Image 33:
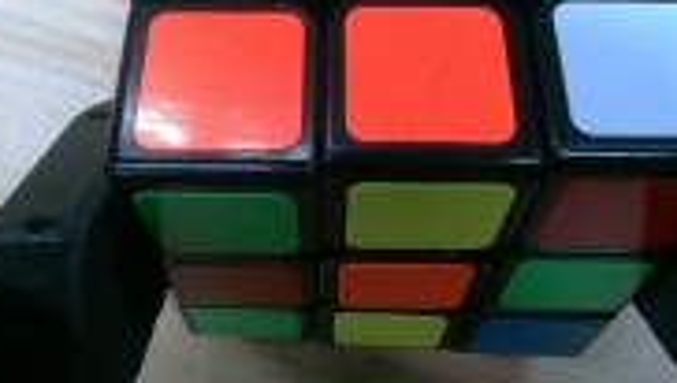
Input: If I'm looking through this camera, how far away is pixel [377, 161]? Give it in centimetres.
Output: 6.6 centimeters, roughly.
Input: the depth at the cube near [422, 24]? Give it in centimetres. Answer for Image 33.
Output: The depth is 7.0 centimeters.
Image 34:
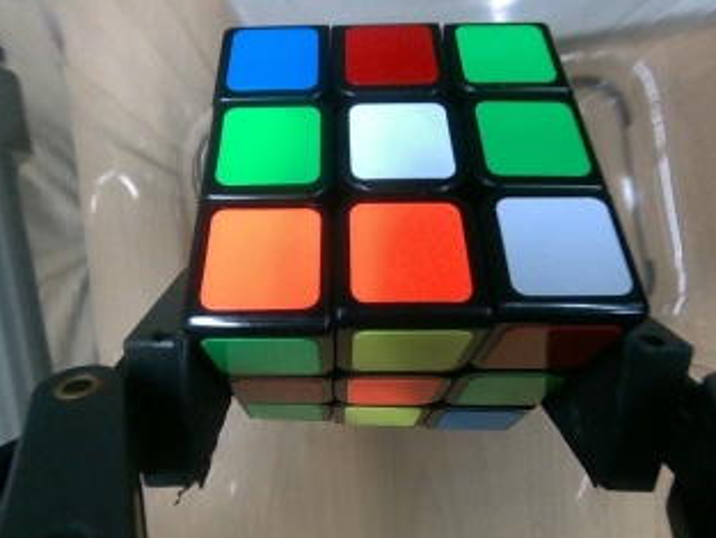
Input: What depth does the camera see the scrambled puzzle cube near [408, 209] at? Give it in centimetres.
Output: 7.5 centimeters or so.
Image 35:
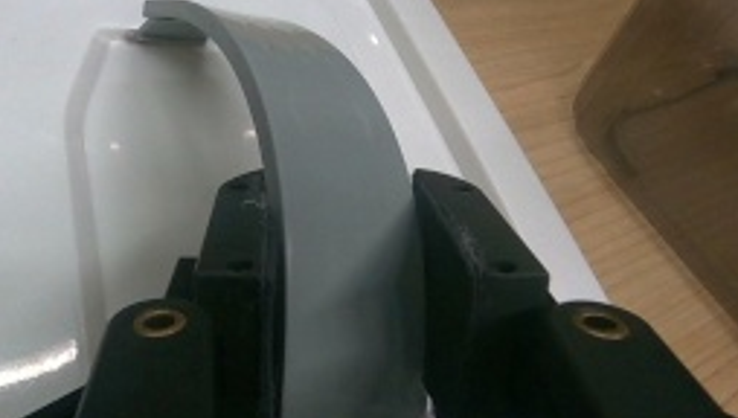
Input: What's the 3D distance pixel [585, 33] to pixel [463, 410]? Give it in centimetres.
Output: I'd say 22.7 centimeters.
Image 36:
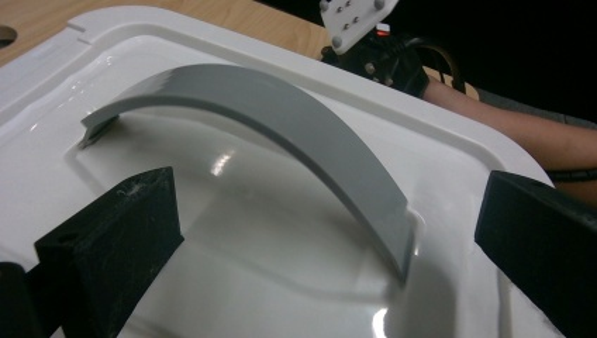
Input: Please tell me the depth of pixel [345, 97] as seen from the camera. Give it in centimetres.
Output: Around 17.4 centimeters.
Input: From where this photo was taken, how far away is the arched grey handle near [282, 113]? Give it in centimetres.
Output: Roughly 10.0 centimeters from the viewpoint.
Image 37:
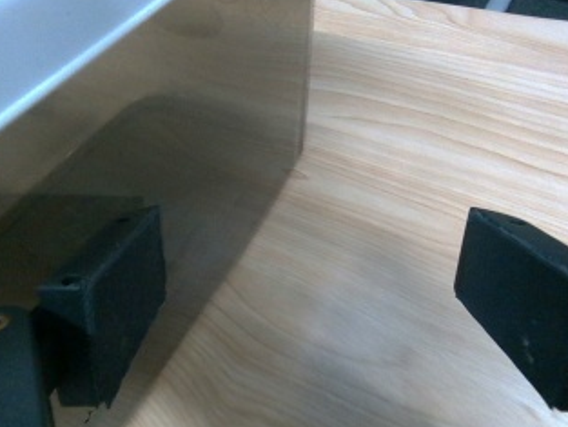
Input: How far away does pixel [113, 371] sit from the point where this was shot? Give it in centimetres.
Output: 7.1 centimeters.
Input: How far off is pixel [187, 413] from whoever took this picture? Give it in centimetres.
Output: Roughly 13.5 centimeters from the viewpoint.
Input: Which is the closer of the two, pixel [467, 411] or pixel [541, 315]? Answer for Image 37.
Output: pixel [541, 315]
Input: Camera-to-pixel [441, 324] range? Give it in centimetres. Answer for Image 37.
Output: It's 14.8 centimeters away.
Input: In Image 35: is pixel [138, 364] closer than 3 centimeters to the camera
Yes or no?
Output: no
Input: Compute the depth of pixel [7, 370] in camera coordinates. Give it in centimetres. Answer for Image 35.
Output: Its depth is about 9.6 centimeters.
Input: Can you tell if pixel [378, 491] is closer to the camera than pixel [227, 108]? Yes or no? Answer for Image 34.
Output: no
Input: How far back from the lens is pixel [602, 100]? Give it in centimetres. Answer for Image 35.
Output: It's roughly 22.2 centimeters from the lens.
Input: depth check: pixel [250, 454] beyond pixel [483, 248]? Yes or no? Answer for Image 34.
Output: yes
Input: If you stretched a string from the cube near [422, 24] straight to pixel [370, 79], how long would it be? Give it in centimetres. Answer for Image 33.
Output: About 0.7 centimeters.
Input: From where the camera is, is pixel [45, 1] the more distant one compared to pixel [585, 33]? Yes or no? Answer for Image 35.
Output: no
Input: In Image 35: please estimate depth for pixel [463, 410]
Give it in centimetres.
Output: The depth is 7.7 centimeters.
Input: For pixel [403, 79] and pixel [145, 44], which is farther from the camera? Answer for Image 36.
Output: I'd go with pixel [403, 79].
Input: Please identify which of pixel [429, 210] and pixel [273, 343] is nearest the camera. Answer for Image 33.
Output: Pixel [429, 210] is closest.
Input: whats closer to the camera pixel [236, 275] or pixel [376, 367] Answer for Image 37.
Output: Pixel [376, 367] is nearer.
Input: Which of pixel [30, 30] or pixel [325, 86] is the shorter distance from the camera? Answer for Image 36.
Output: Pixel [325, 86] sits closer.
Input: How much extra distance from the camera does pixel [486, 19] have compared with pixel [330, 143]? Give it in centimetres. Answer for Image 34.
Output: About 12.9 centimeters further away.
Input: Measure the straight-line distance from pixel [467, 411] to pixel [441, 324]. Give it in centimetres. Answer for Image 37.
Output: 3.0 centimeters
